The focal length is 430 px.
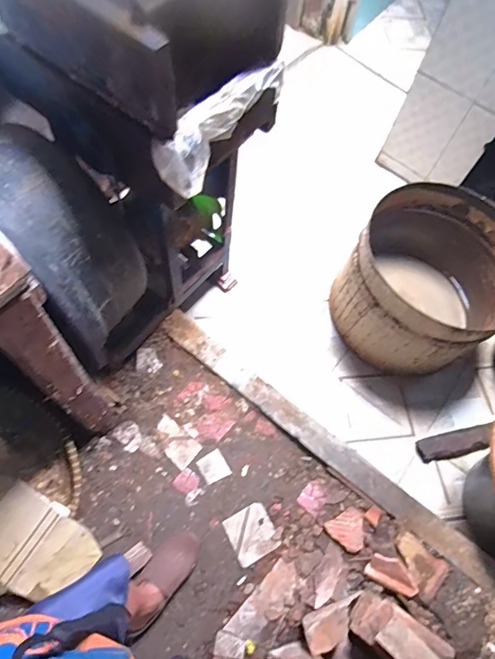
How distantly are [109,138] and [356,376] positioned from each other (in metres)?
1.20

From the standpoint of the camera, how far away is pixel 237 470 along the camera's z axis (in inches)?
53.53

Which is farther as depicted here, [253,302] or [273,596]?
[253,302]

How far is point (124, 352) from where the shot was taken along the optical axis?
142.5cm

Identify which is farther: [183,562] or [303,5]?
[303,5]

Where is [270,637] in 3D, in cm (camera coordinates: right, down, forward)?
(6.0, 82.5, 115.6)

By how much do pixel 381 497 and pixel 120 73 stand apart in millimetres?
1284

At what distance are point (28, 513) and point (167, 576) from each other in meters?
0.41

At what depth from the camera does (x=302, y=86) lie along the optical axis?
7.875 feet

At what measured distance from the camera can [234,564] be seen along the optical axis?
1243mm

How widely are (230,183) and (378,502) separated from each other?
1.07 metres

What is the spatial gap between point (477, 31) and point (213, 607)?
2.04 metres

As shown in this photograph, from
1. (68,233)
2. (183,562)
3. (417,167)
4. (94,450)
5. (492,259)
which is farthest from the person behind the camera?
(417,167)

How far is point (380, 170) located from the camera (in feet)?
7.15

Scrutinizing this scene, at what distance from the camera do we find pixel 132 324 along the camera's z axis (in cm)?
139.0

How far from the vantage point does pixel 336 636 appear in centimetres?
108.0

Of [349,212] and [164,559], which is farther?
[349,212]

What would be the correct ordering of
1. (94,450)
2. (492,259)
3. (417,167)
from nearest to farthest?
(94,450)
(492,259)
(417,167)

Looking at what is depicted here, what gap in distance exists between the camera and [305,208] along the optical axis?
79.57 inches

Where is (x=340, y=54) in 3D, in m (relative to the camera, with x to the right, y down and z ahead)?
(0.533, -1.588, 2.488)

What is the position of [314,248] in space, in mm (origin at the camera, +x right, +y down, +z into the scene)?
(297, -359, 1908)

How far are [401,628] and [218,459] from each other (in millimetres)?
645

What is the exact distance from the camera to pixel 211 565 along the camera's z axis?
1234 mm
